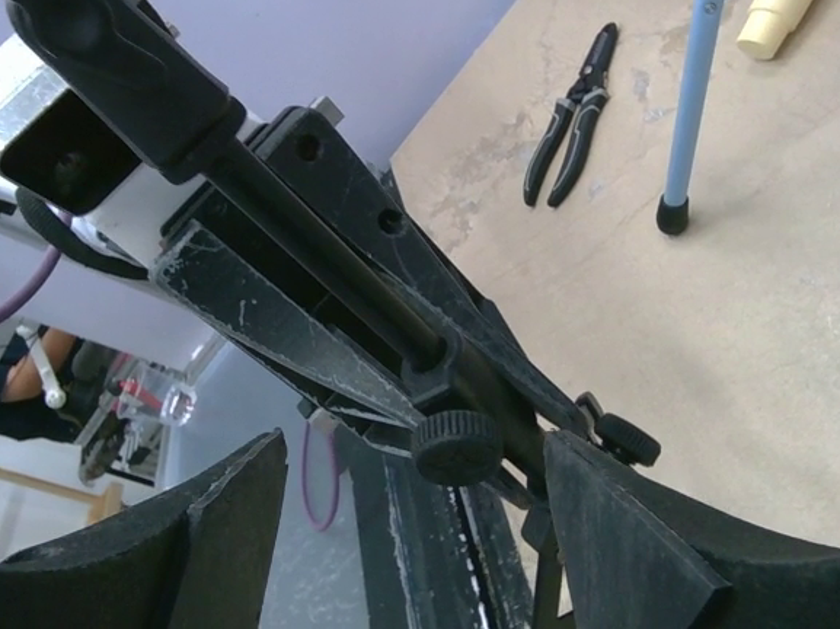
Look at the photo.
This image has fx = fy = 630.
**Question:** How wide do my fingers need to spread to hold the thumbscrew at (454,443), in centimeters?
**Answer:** 2.1 cm

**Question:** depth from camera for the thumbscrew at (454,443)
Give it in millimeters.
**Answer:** 144 mm

